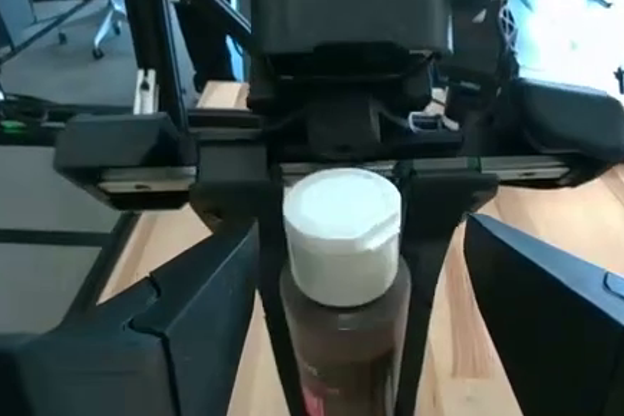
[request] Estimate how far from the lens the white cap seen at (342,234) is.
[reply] I'd say 9.8cm.
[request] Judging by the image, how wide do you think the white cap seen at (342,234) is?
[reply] 2.5cm, roughly.
